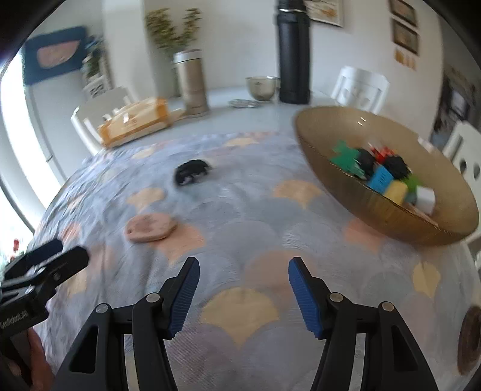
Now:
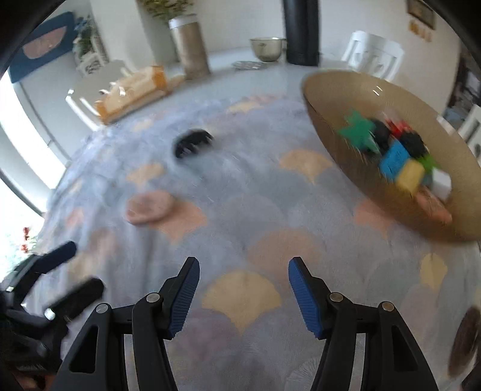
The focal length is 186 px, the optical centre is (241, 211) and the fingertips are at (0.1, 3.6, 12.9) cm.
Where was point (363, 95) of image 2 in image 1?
[349, 127]
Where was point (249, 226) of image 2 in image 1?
[246, 247]
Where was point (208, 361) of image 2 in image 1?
[205, 377]
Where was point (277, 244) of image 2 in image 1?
[274, 262]
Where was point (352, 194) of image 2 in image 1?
[341, 216]
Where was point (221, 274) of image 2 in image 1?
[218, 291]
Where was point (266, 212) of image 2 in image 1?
[262, 234]
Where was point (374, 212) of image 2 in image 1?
[363, 230]
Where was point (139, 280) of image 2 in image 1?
[136, 295]
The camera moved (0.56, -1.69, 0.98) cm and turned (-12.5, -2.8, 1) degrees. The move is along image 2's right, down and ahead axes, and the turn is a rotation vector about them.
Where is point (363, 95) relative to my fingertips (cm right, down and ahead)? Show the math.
Match in image 1: (349, 127)
Lens distortion: too large to triangulate
Depth by eye ≈ 18.2 cm
Right of the camera ≈ 17.3 cm
Down from the camera ≈ -16.4 cm
From the fingertips = (right, down, depth) − fingertips = (17.3, -16.4, 18.2) − (0.1, 3.6, 12.9) = (17.2, -20.0, 5.3) cm
Between the fingers? no
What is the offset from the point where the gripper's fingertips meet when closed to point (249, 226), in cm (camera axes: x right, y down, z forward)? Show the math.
Match in image 1: (246, 247)
Lens distortion: small
Corrected for the turn = (246, 247) rotated by (12.5, 2.8, -1) degrees = (255, 206)
Disparity in y = 206 − 226 = -20 px
Pixels from centre = 206 − 211 = -5 px
Depth = (focal length × move down − pixels from centre × move ahead) / disparity = (186 × (-1.69) − (-5) × 0.98) / (-20) = (-314.34 − (-4.9)) / (-20) = -309.44 / (-20) = 15.5 cm
Right of the camera = (x − centre x) × depth / focal length = (249 − 241) × 15.5 / 186 = 0.7 cm
Down from the camera = (y − centre y) × depth / focal length = (226 − 211) × 15.5 / 186 = 1.2 cm
From the fingertips = (right, down, depth) − fingertips = (0.7, 1.2, 15.5) − (0.1, 3.6, 12.9) = (0.6, -2.4, 2.6) cm
Between the fingers? no
